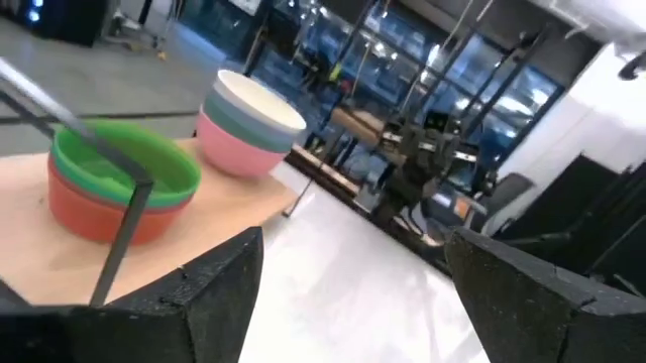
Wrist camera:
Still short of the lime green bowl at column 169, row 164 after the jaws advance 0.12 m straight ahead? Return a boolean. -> true
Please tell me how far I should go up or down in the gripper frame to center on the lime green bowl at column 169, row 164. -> Move the gripper 0.040 m down.
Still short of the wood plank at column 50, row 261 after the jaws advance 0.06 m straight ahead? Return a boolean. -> true
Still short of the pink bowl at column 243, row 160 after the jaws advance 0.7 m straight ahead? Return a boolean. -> false
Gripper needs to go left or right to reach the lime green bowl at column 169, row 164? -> Going by the photo, left.
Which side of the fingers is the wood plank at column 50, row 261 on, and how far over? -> I'd say 0.214 m to the left.
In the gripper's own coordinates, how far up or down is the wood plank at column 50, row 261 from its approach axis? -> It's 0.080 m down.
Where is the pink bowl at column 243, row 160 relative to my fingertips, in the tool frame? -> You'd move 0.130 m to the left, 0.073 m down and 0.355 m forward.
